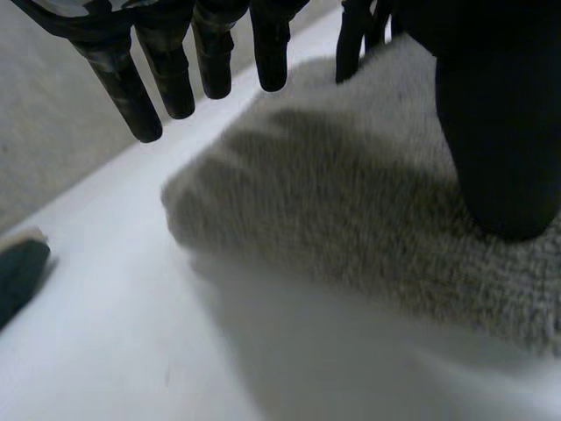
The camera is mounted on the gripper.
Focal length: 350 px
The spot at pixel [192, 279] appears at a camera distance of 8.2 inches.
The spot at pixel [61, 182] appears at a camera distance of 22.2 inches.
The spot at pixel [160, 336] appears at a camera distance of 7.2 inches.
